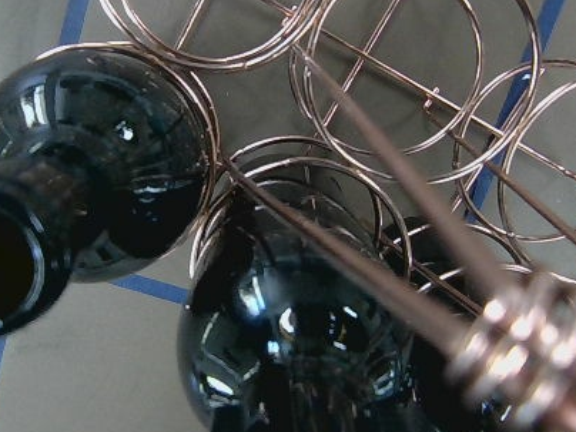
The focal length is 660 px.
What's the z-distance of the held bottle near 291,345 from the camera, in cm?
About 15.8cm.
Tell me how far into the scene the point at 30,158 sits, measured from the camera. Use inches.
About 5.9in.
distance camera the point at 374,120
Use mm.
About 357mm.
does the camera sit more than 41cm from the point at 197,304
No.
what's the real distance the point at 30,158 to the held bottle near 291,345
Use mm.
About 75mm.
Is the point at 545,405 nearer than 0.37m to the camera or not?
Yes.
